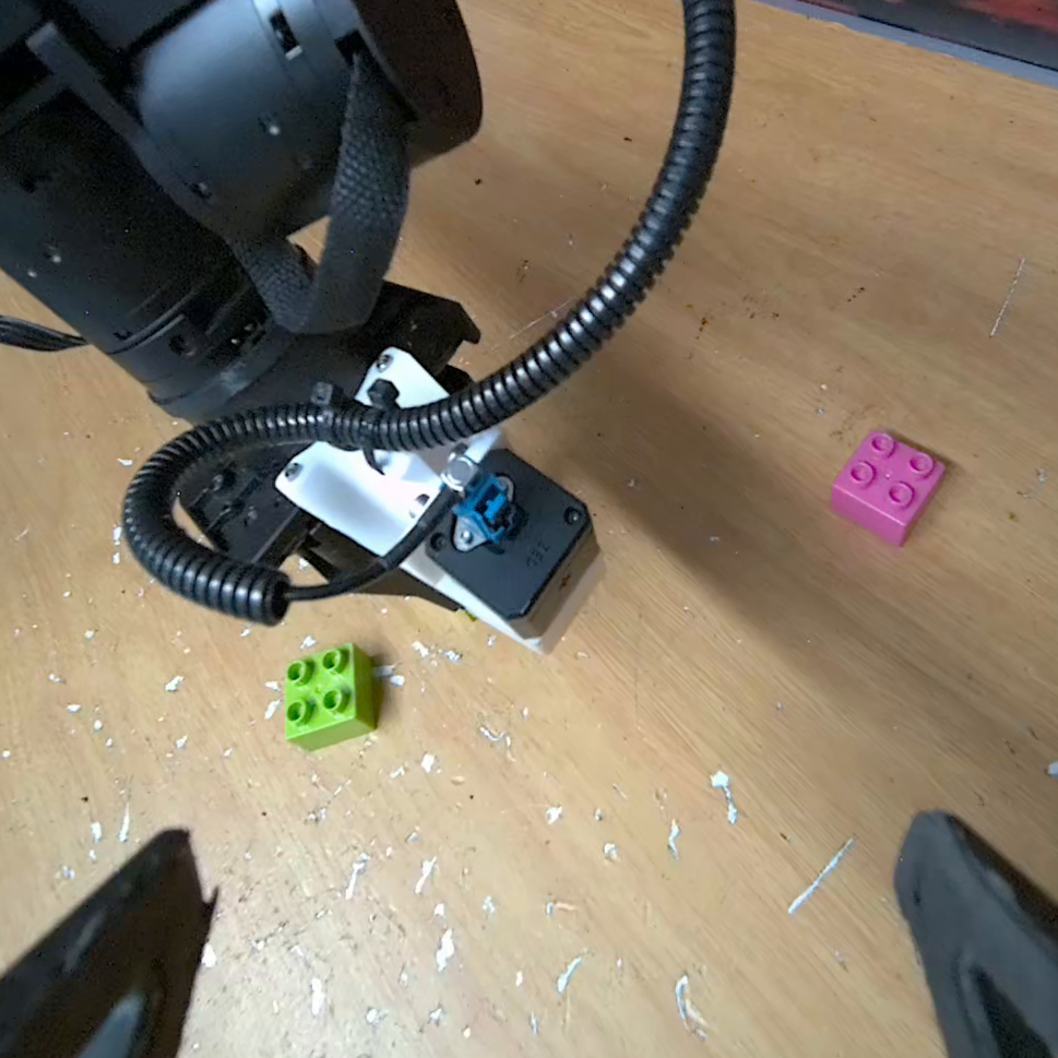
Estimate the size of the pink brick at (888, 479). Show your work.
Actual size ≈ 3.7 cm
Edge pixels: (862, 526), (909, 444)
Size in pixels = √((909 − 862)² + (526 − 444)²) = 95 px
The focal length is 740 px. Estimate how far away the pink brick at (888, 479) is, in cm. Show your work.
Depth = focal length × actual size ÷ size in pixels = 740 × 3.7 ÷ 95 = 28.8 cm
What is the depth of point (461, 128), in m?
0.160
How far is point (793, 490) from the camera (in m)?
0.322
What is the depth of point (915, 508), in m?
0.287
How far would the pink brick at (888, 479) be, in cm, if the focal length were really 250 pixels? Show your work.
Depth = focal length × actual size ÷ size in pixels = 250 × 3.7 ÷ 95 = 9.7 cm
